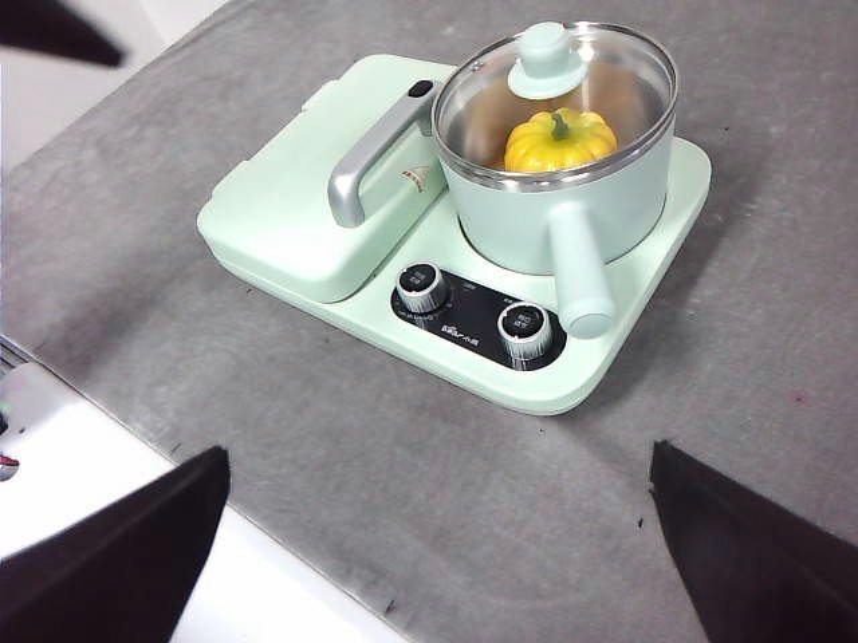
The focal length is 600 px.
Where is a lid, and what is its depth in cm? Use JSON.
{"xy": [609, 70], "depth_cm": 40.7}
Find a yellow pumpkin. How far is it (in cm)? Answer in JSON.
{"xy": [558, 139], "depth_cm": 42.6}
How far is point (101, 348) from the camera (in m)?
0.562
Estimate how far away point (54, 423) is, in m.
0.520
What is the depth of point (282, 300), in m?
0.544
